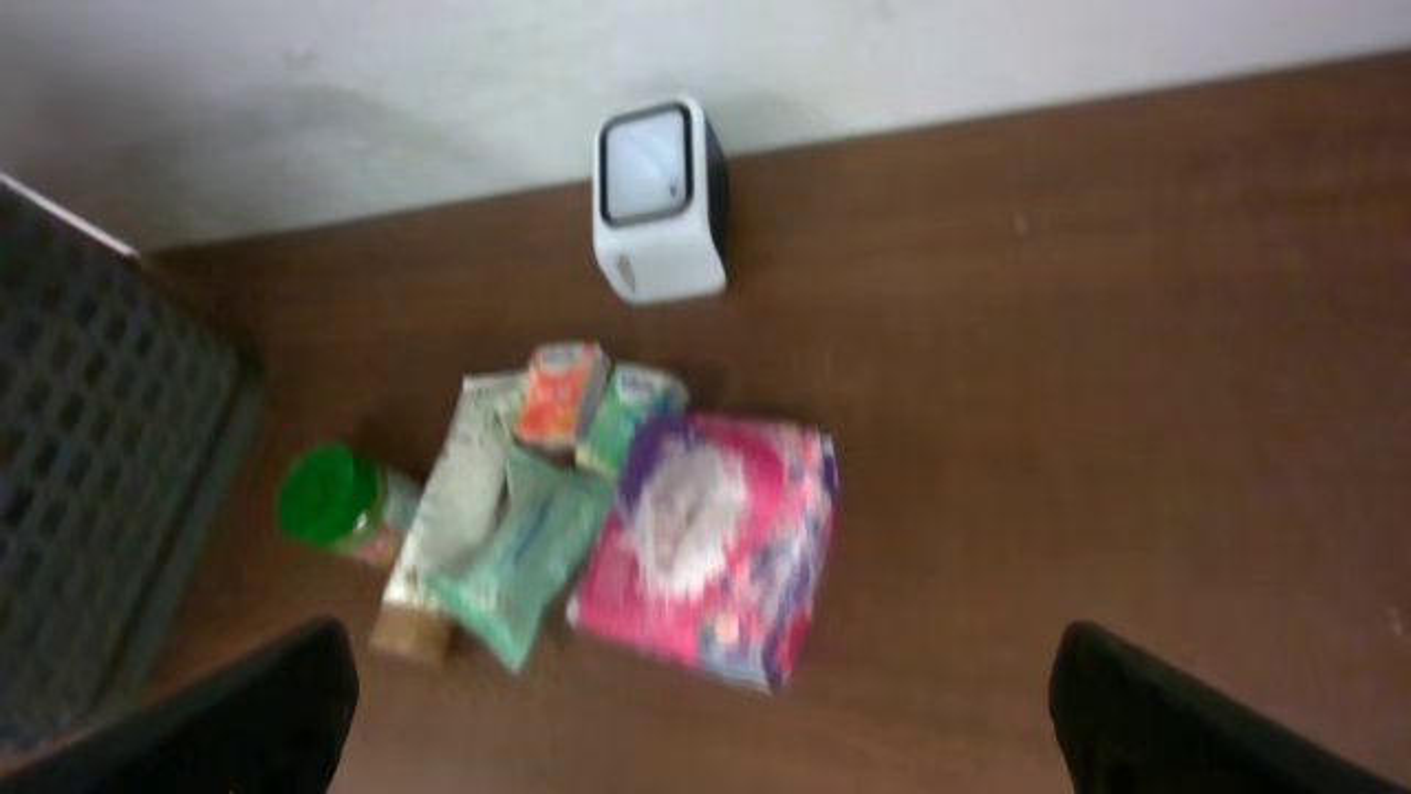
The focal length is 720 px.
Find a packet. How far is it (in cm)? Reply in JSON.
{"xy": [497, 592], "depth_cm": 43.6}
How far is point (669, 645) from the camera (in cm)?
37.6
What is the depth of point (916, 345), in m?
0.454
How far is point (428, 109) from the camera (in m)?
0.609
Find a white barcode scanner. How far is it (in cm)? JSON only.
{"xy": [658, 157], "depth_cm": 50.7}
